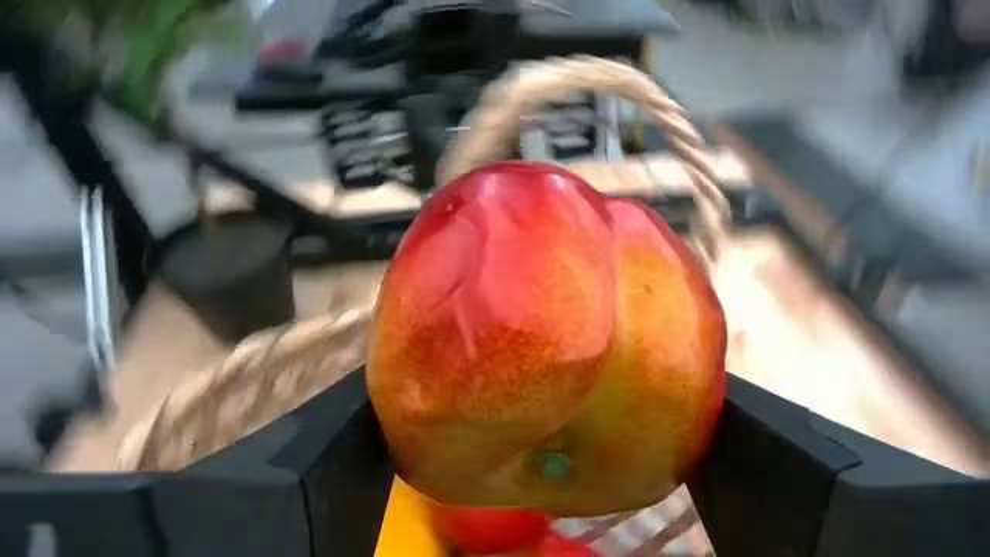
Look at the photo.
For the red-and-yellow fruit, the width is 56 mm.
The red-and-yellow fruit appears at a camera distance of 72 mm.
